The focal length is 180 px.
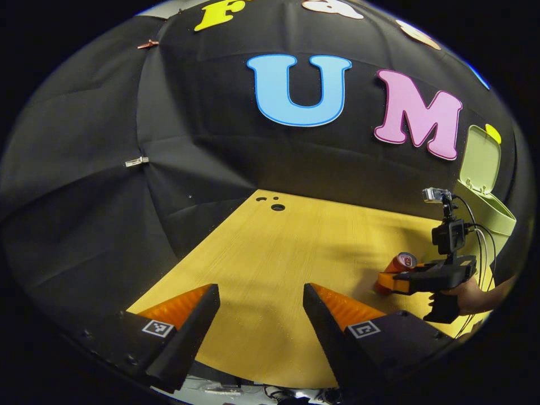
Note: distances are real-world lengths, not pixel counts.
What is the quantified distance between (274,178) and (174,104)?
0.556 metres

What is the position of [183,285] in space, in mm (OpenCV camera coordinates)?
(-193, 211, 329)

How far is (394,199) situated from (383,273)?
1.382ft

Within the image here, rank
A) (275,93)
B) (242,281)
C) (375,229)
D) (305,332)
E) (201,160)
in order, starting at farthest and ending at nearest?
(201,160) > (375,229) > (275,93) > (242,281) > (305,332)

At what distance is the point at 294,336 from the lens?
0.239m

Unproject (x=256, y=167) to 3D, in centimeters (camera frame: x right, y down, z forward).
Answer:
(-5.2, -15.7, 70.4)

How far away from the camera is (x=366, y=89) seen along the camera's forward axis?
398mm

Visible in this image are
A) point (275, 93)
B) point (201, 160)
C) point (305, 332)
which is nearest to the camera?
point (305, 332)

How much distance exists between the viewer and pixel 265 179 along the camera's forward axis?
2.394ft

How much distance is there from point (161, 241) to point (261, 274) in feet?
1.768

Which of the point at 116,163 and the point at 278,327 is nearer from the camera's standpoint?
the point at 278,327

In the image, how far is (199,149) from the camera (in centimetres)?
68.8

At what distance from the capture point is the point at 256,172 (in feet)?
2.361

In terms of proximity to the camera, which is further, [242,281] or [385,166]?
[385,166]

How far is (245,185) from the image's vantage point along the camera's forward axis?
768 millimetres

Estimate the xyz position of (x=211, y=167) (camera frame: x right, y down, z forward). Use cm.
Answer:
(-24.7, -17.1, 72.0)

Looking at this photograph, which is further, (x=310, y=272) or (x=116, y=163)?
(x=116, y=163)

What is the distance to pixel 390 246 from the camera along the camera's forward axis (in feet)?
1.541

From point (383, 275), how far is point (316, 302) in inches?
11.47

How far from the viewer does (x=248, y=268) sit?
404 mm

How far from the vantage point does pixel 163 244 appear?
679mm

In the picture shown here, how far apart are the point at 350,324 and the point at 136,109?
81.4 cm

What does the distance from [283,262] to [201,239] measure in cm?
55.4
